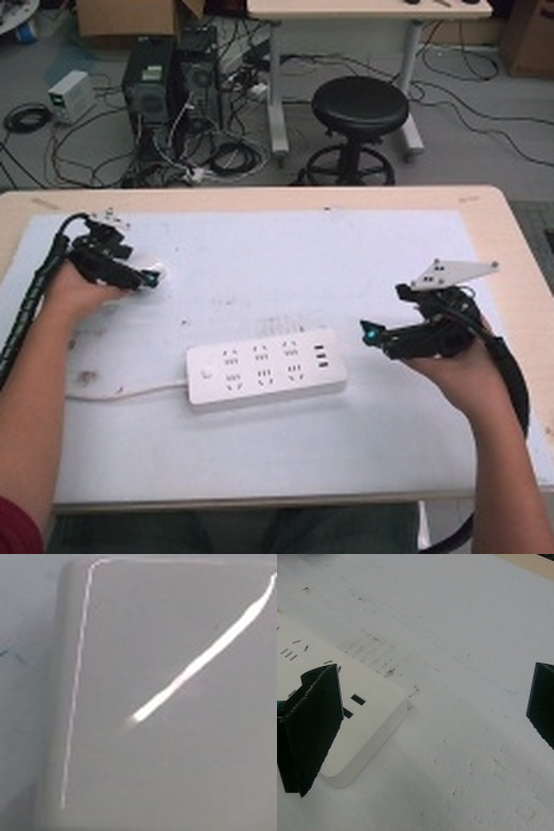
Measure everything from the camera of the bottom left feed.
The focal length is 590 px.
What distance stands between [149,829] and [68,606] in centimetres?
4.1

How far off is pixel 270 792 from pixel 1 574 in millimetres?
76

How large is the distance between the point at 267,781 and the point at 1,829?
5.1 centimetres

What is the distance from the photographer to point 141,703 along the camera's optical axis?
97 mm

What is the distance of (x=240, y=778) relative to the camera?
93 mm

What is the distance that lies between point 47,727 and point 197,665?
0.027m

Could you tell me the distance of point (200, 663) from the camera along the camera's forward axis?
9.9 centimetres

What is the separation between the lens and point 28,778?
11.4 cm

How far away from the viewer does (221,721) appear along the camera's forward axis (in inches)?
3.77

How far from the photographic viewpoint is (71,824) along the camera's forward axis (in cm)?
9.0

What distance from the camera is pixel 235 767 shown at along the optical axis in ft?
0.306

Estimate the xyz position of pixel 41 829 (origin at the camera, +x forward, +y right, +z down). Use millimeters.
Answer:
(92, -15, 21)

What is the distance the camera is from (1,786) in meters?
0.113

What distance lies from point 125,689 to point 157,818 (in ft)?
0.071

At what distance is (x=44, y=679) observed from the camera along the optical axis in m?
0.121

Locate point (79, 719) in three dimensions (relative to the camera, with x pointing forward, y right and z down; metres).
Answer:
(0.095, -0.010, 0.004)

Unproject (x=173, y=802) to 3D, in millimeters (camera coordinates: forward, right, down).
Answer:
(91, 5, 17)

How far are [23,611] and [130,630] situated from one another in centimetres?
3.5
